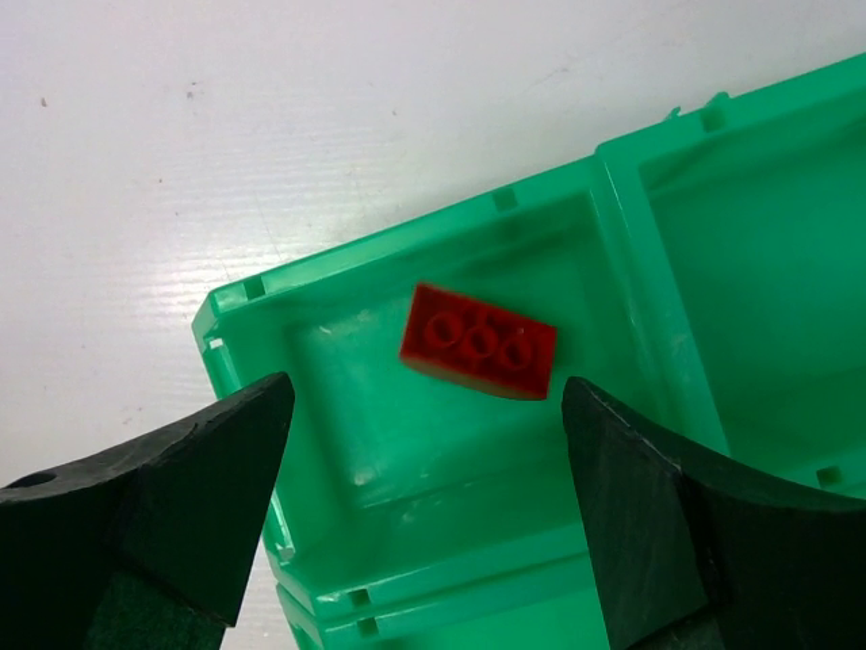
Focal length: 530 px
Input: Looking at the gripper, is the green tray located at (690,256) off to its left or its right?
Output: It's right for the green tray located at (690,256).
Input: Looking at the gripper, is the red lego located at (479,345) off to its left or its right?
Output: It's right for the red lego located at (479,345).
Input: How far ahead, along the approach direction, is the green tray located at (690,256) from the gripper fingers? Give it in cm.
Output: 9.0 cm more.
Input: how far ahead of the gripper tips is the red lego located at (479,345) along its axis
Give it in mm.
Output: About 41 mm along the axis.
